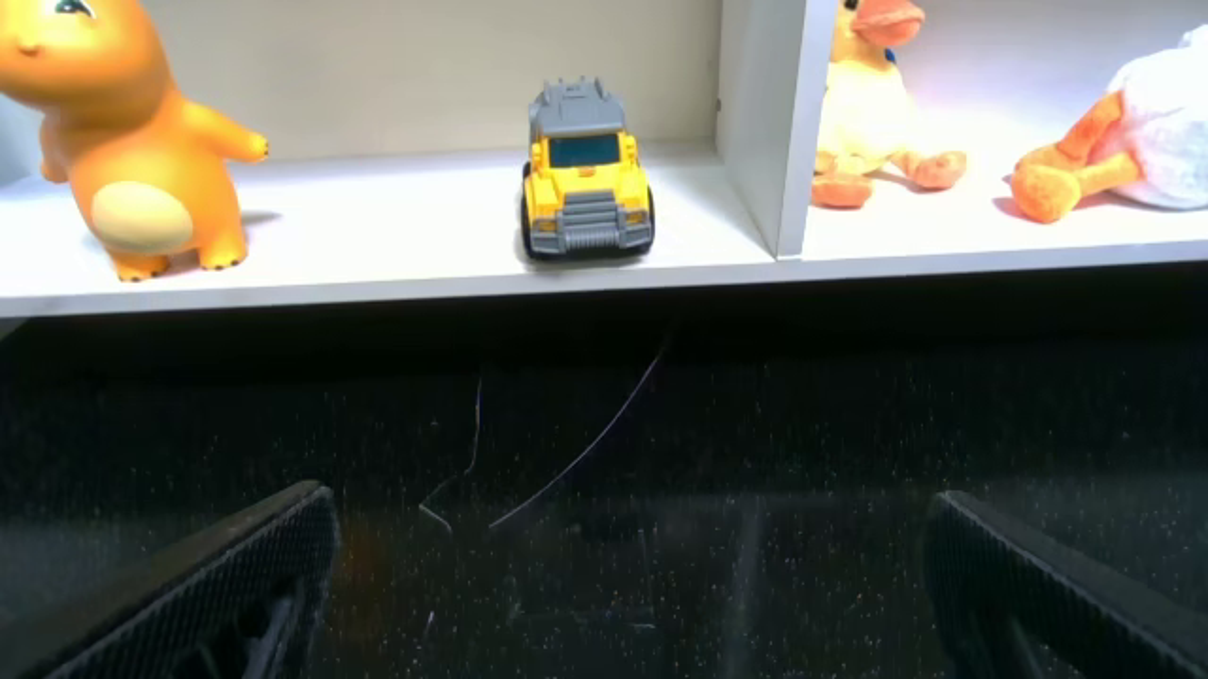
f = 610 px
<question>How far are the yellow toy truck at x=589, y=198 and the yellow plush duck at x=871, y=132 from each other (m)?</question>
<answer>approx. 0.184m</answer>
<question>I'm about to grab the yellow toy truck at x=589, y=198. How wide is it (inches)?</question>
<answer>approx. 2.1in</answer>
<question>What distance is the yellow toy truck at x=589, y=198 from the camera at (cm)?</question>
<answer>approx. 27.1cm</answer>
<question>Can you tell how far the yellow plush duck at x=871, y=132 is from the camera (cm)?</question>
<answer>approx. 34.5cm</answer>
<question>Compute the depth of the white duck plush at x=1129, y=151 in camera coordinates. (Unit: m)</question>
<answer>approx. 0.302m</answer>
